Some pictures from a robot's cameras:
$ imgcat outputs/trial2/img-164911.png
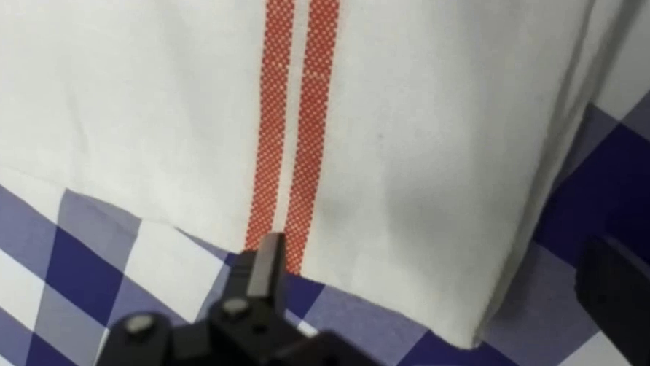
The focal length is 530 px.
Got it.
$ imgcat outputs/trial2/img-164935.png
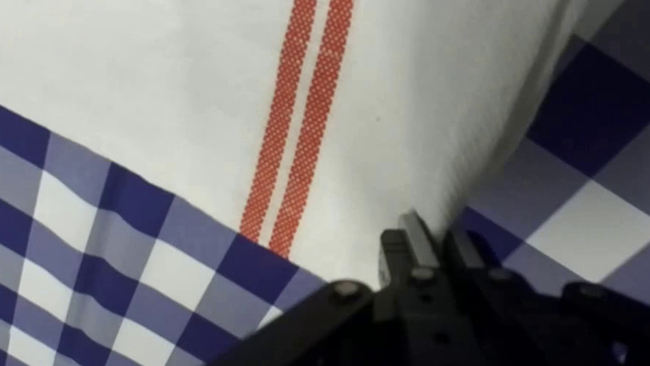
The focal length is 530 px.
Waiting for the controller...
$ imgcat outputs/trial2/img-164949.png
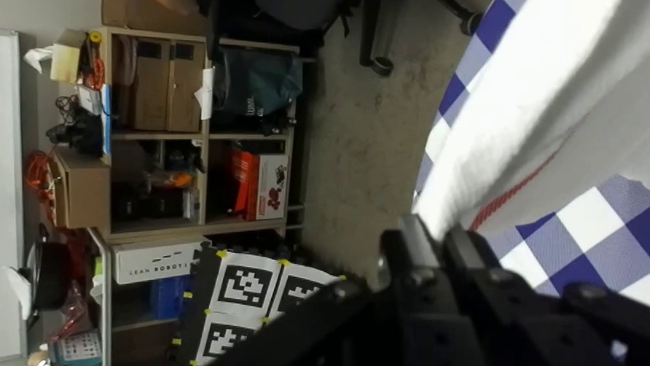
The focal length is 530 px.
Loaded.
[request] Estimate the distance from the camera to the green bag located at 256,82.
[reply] 2.029 m
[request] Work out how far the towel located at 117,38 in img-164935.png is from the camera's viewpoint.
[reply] 0.217 m
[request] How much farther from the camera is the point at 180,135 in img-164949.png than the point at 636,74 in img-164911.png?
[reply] 1.826 m
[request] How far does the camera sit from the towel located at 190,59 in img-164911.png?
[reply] 0.188 m
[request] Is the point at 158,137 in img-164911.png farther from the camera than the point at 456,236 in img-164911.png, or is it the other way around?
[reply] The point at 158,137 in img-164911.png
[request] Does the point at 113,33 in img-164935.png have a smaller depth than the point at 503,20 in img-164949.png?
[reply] Yes
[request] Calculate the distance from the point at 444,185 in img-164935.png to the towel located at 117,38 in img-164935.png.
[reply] 0.144 m
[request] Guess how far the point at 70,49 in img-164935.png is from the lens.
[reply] 0.227 m
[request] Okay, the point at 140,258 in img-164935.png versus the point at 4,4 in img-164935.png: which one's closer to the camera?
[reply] The point at 4,4 in img-164935.png
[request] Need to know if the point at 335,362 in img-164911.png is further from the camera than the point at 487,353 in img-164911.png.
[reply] No
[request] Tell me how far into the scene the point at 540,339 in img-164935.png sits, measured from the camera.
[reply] 0.099 m
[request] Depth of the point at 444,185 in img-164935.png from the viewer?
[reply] 0.162 m
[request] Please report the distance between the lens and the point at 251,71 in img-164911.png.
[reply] 0.181 m
